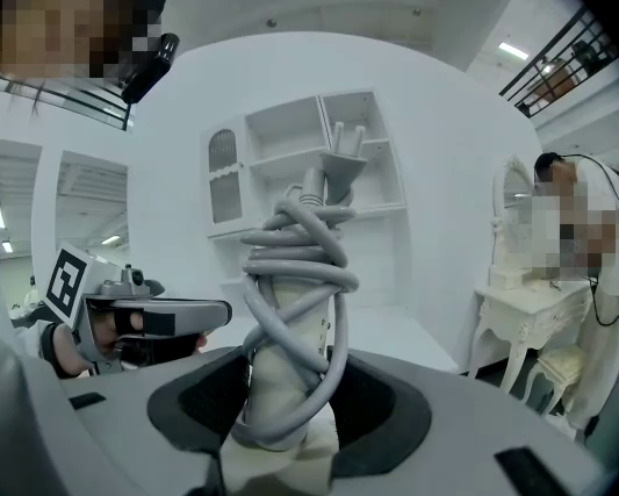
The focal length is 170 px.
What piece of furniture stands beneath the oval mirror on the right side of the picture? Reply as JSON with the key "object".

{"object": "dressing table"}

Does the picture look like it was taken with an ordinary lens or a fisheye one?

Fisheye, with curved edges

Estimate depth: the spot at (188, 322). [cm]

11.6cm

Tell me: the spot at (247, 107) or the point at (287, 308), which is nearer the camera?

The point at (287, 308)

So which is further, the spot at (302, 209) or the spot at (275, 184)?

The spot at (275, 184)

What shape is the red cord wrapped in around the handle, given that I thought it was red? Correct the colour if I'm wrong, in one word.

Grey

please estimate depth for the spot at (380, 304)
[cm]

99.7cm

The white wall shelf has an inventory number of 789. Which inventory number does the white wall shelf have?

Number 789

